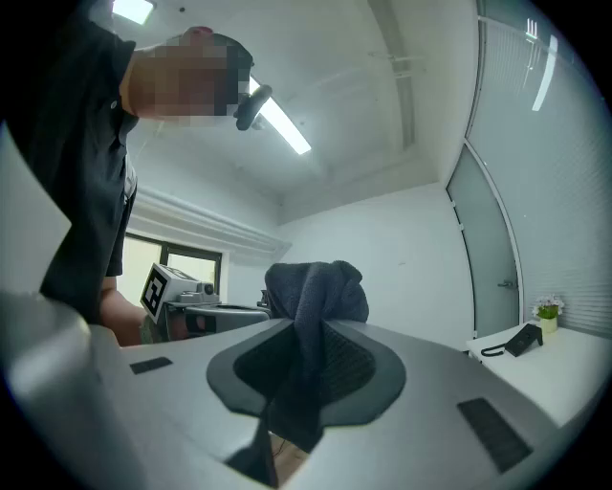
Which one is more distant from the lens: point (319, 153) or the cloth? Answer 'N/A' if you can't see it.
point (319, 153)
Please estimate how far point (305, 169) lies from point (384, 160). (in m)
1.48 meters
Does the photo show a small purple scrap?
no
